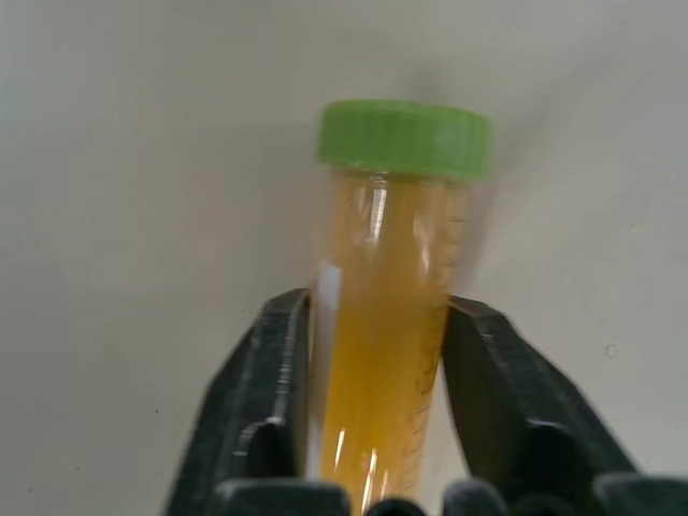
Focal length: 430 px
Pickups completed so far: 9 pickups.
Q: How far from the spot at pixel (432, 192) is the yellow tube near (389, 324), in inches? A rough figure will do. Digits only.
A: 1
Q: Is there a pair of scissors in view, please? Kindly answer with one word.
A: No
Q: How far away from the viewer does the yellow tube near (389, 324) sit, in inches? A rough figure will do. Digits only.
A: 3
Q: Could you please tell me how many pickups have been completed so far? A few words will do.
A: 9 pickups
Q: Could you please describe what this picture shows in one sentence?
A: A black gripper holds a clear tube of yellow-orange contents with a green cap above a pale, plain surface.
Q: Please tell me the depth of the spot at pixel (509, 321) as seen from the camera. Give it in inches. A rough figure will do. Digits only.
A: 3
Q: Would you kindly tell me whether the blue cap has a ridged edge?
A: The cap is green, and it's ridged.
